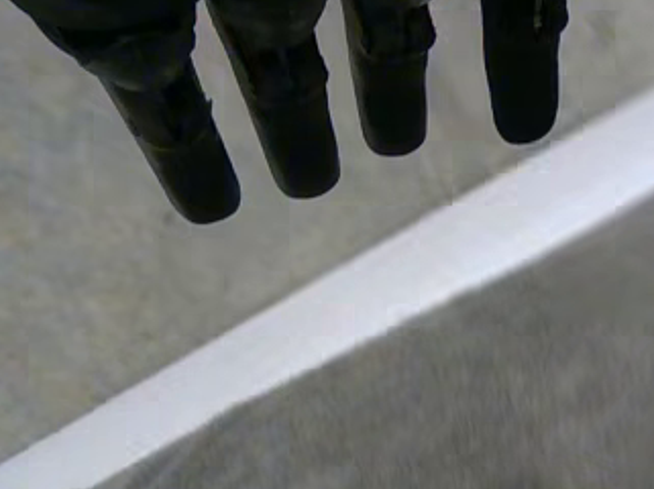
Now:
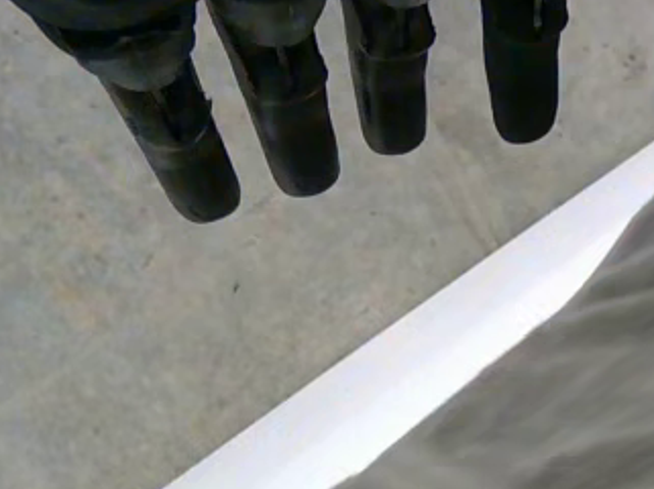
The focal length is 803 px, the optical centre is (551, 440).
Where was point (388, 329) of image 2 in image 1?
[325, 276]
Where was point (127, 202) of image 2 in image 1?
[54, 118]
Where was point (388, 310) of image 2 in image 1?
[327, 257]
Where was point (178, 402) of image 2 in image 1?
[100, 332]
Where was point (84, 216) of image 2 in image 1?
[6, 129]
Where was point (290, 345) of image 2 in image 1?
[222, 283]
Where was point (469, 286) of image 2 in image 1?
[412, 242]
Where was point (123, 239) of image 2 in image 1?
[48, 157]
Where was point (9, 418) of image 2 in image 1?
out of view
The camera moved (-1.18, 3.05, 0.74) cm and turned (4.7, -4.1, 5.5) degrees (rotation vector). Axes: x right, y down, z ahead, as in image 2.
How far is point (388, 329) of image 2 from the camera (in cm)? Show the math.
Same point in image 1: (325, 276)
Lens distortion: small
Without the rotation = (325, 276) rotated by (-4.7, 4.1, -5.5) degrees = (377, 365)
Disparity in y = 365 - 329 = 36 px
Pixels from centre = 365 - 440 = -75 px
Depth = (focal length * move down - pixels from centre * move ahead) / disparity = (803 * 3.05 - (-75) * 0.74) / 36 = (2449.15 - (-55.5)) / 36 = 2504.65 / 36 = 69.6 cm
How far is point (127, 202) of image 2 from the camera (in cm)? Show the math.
Same point in image 1: (54, 118)
Lens distortion: too large to triangulate
Estimated depth ~ 60.7 cm
